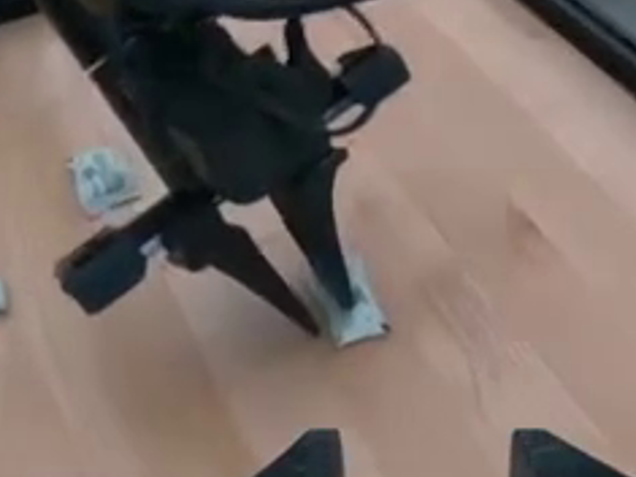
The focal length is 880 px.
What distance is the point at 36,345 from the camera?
0.44 metres

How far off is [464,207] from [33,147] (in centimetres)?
26.8

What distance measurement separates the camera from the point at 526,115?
20.86 inches

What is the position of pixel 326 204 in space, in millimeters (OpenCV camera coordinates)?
(4, -15, 405)

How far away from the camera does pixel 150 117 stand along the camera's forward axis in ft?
1.19

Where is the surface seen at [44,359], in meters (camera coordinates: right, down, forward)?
(-0.134, 0.060, 0.428)

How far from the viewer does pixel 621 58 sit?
0.54 metres

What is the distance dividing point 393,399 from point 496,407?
46 millimetres

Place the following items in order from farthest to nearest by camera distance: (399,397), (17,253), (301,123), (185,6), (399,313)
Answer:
(17,253)
(399,313)
(399,397)
(301,123)
(185,6)

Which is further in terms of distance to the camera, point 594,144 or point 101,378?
point 594,144

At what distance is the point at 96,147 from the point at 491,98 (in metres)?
0.24

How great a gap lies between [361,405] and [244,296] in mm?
90

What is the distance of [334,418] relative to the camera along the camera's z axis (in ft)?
1.27

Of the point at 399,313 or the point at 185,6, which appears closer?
the point at 185,6

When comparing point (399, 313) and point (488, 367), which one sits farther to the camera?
point (399, 313)

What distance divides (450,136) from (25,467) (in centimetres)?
29.7

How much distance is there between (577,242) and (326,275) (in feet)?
0.44

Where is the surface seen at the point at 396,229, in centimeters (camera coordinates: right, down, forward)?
(4.2, -0.4, 47.0)

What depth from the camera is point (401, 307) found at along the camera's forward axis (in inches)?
16.97

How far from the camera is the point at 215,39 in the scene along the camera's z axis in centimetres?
36.4

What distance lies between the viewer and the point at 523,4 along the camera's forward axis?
0.61m

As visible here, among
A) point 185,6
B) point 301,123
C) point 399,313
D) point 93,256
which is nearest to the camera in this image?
point 185,6

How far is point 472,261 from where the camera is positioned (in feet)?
1.47
